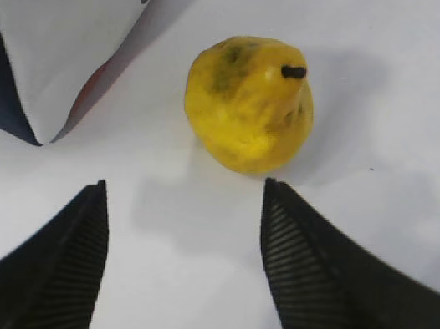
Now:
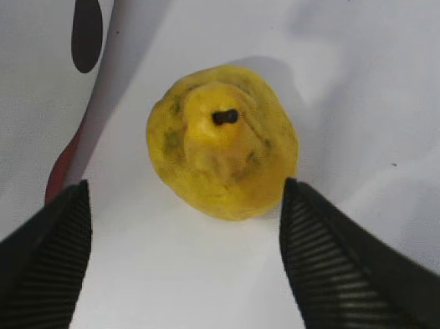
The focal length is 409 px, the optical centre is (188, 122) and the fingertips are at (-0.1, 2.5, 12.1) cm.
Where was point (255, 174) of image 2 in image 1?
[282, 133]
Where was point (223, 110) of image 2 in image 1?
[292, 66]
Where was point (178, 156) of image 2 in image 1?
[223, 98]
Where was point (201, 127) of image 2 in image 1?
[267, 74]
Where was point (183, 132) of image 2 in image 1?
[239, 77]
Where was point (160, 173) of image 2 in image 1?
[189, 111]
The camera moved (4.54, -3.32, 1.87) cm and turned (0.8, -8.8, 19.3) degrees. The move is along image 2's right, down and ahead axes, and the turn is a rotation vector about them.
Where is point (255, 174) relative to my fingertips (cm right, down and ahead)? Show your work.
Match in image 1: (282, 133)
Lens distortion: small
Without the rotation = (282, 133) rotated by (-0.8, 8.8, -19.3) degrees = (349, 95)
Disparity in x = 349 - 255 = 94 px
Pixels from centre = 349 - 188 = 161 px
Depth = (focal length · move right - pixels from centre · move ahead) / disparity = (409 · 4.54 - 161 · 1.87) / 94 = (1856.86 - 301.07) / 94 = 1555.79 / 94 = 16.6 cm
Right of the camera = (x - centre x) · depth / focal length = (255 - 188) · 16.6 / 409 = 2.7 cm
Down from the camera = (y - centre y) · depth / focal length = (174 - 122) · 16.6 / 409 = 2.1 cm
From the fingertips = (right, down, depth) - fingertips = (2.7, 2.1, 16.6) - (-0.1, 2.5, 12.1) = (2.8, -0.4, 4.5) cm
Is that point where the fingertips would close? no
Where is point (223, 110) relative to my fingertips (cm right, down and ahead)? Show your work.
Match in image 1: (292, 66)
Lens distortion: small
Without the rotation = (292, 66) rotated by (-0.8, 8.8, -19.3) degrees = (335, 26)
Disparity in x = 335 - 223 = 112 px
Pixels from centre = 335 - 188 = 147 px
Depth = (focal length · move right - pixels from centre · move ahead) / disparity = (409 · 4.54 - 147 · 1.87) / 112 = (1856.86 - 274.89) / 112 = 1581.97 / 112 = 14.1 cm
Right of the camera = (x - centre x) · depth / focal length = (223 - 188) · 14.1 / 409 = 1.2 cm
Down from the camera = (y - centre y) · depth / focal length = (110 - 122) · 14.1 / 409 = -0.4 cm
From the fingertips = (right, down, depth) - fingertips = (1.2, -0.4, 14.1) - (-0.1, 2.5, 12.1) = (1.3, -2.9, 2.0) cm
Is that point where the fingertips would close? no
